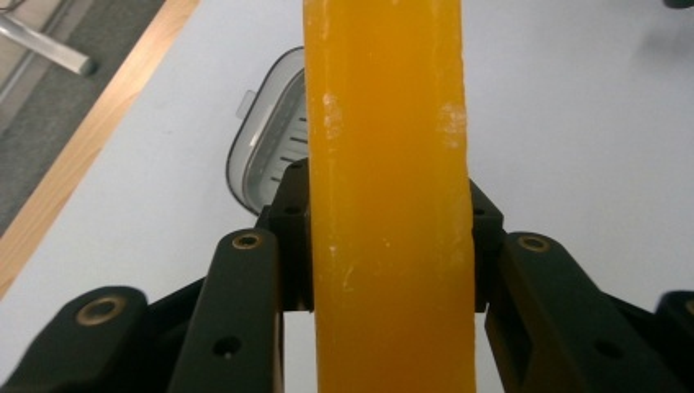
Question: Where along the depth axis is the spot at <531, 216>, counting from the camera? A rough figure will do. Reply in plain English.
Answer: Around 24 cm.

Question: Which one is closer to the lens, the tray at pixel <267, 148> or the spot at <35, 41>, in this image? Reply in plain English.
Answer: The closer one is the tray at pixel <267, 148>.

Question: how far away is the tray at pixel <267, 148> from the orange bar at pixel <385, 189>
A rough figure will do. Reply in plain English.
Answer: ~20 cm

